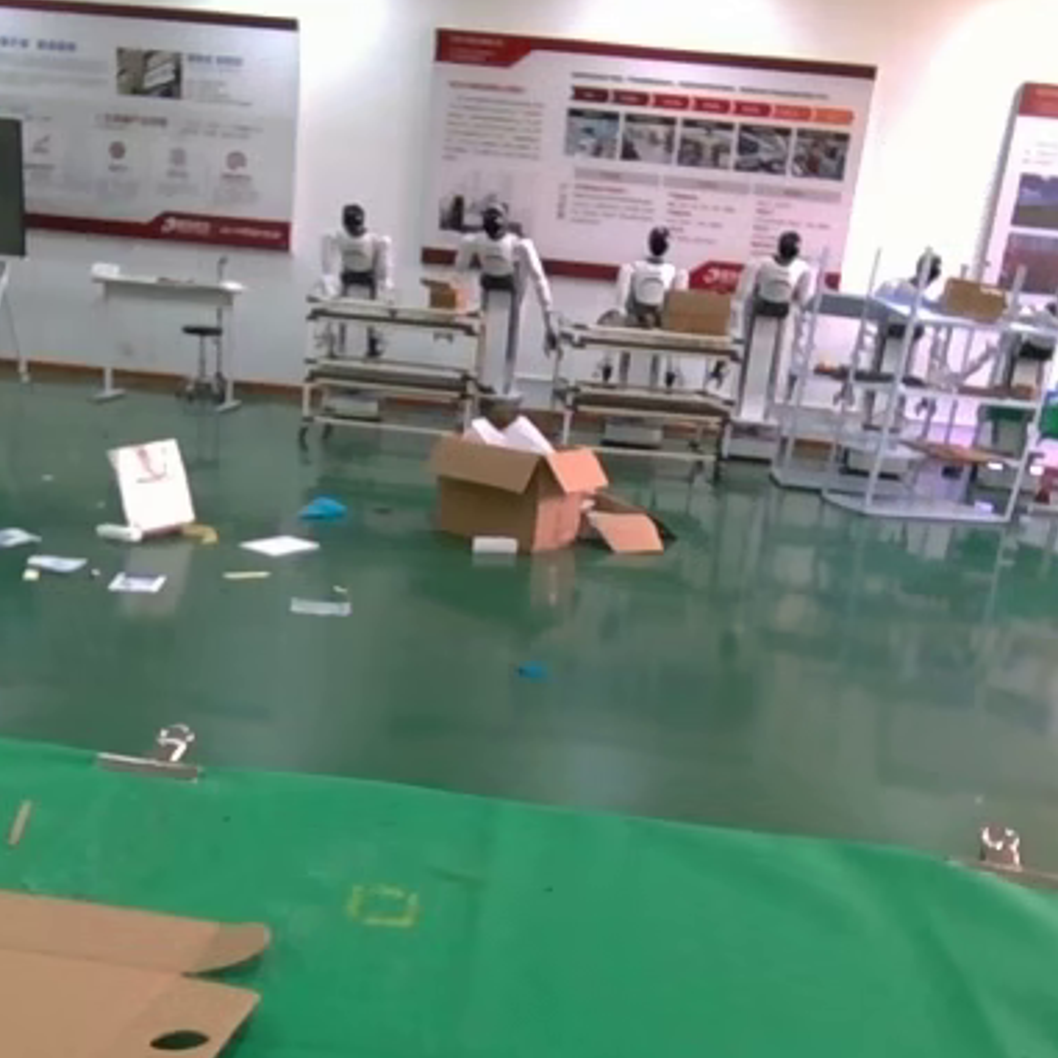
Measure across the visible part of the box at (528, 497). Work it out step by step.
Physical size ≈ 58.6 cm
Endpoints: (439, 488), (585, 504)
Size in pixels = sqrt((585 - 439)^2 + (504 - 488)^2) = 147 px
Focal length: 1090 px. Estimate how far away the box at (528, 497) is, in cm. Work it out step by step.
Distance = focal length * physical size / size in pixels = 1090 * 58.6 / 147 = 434.5 cm
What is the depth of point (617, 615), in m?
3.77
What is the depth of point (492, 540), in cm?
426.6
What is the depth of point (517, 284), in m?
5.78
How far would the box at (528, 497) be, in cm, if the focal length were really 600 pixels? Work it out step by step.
Distance = focal length * physical size / size in pixels = 600 * 58.6 / 147 = 239.2 cm
